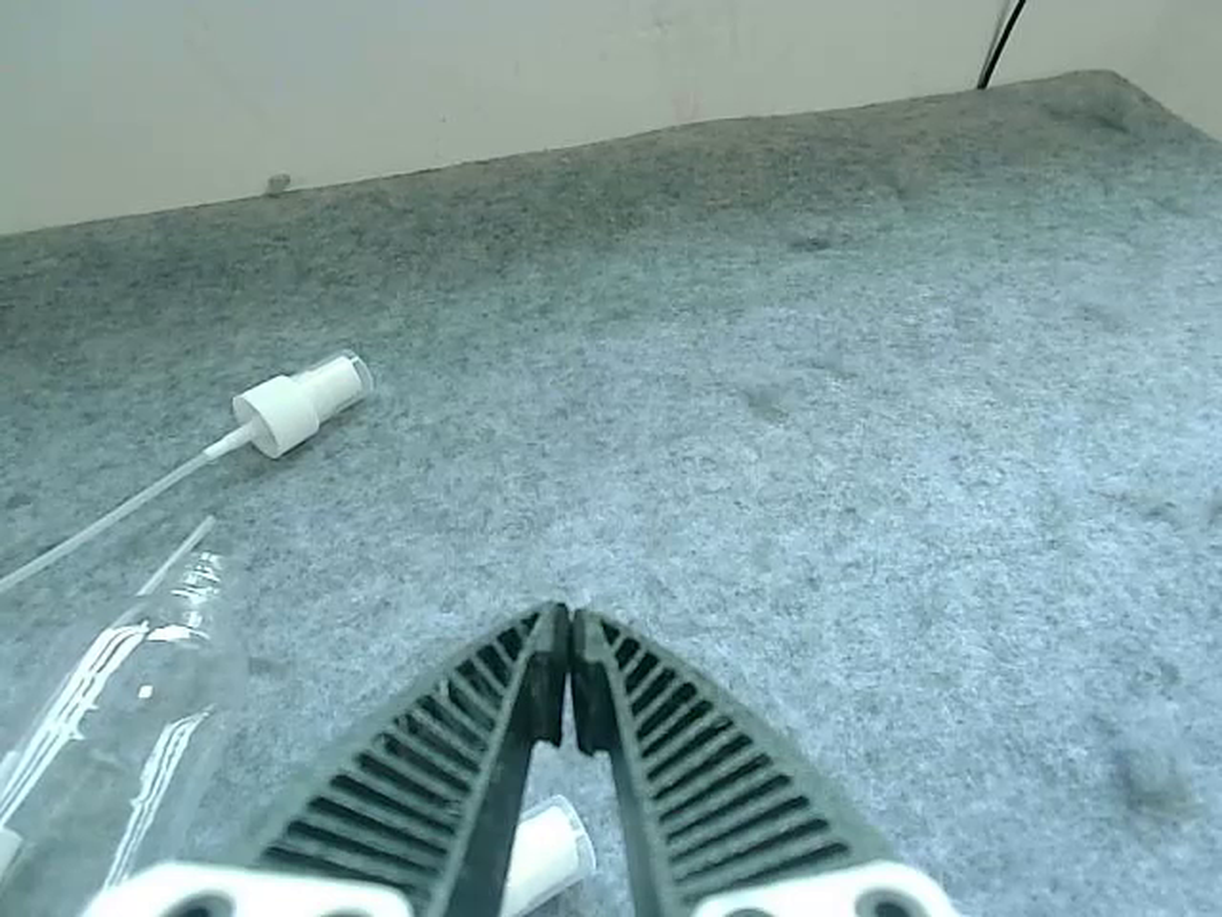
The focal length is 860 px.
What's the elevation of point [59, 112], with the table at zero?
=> 47 millimeters
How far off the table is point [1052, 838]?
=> 0 millimeters
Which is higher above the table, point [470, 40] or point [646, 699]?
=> point [646, 699]
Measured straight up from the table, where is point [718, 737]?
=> 106 millimeters
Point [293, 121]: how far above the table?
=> 29 millimeters
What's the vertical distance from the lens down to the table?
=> 198 millimeters
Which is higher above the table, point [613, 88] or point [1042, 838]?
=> point [613, 88]
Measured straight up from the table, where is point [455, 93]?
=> 33 millimeters
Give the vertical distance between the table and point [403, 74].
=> 45 millimeters
